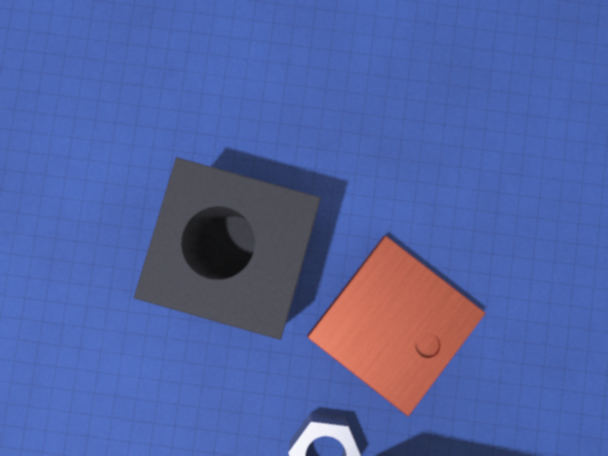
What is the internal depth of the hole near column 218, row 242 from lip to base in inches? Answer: 2
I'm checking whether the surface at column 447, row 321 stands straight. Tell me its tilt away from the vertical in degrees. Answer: 90
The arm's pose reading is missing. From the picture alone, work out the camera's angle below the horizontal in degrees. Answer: 86
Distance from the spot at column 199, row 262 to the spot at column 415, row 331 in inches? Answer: 5
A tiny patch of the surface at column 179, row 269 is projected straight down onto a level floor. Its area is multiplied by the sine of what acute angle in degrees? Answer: 90
